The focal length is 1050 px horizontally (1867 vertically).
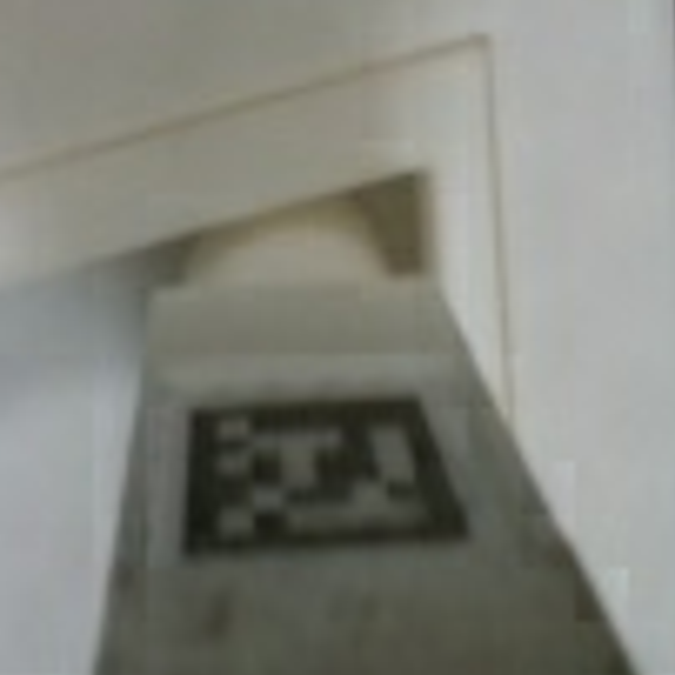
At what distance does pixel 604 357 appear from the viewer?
12.3 cm

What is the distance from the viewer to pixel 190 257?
0.135 m

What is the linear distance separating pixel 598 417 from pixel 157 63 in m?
0.055

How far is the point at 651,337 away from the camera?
0.402 feet

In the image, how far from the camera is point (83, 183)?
11.5 cm

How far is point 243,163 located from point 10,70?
2.6cm

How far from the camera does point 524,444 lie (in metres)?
0.124

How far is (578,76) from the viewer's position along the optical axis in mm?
117

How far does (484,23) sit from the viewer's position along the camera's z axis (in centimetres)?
11.6

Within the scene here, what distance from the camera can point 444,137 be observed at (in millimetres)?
117

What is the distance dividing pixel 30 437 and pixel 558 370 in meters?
0.072

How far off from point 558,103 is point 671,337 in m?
0.020

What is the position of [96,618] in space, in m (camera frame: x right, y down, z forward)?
(-0.034, 0.023, 0.150)

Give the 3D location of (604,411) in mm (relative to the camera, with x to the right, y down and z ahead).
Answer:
(30, 5, 124)

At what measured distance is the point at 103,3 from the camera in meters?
0.112

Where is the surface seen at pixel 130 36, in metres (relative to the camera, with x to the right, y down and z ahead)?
(-0.023, -0.018, 0.113)
